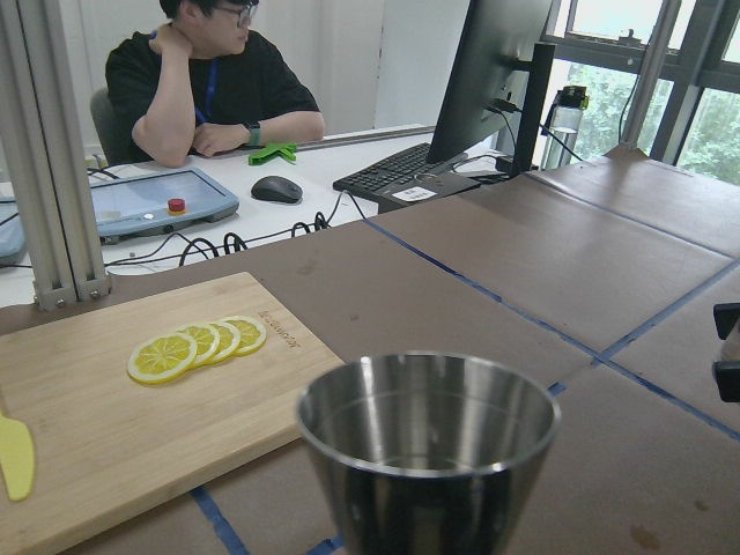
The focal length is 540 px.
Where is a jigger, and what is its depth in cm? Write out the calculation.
Pixel: (417, 486)
Edge pixels: (310, 453), (545, 453)
Size in the image = 545 - 310 = 235 px
Real size ≈ 7.3 cm
Depth = focal length * real size / size in the image = 540 * 7.3 / 235 = 16.8 cm
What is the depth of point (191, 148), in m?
1.315
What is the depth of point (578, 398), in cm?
50.1
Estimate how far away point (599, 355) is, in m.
0.562
